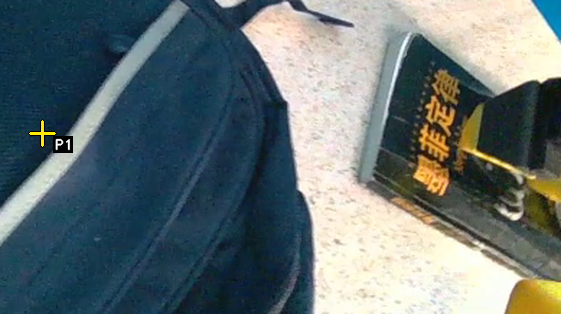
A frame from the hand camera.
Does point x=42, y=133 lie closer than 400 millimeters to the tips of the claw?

yes

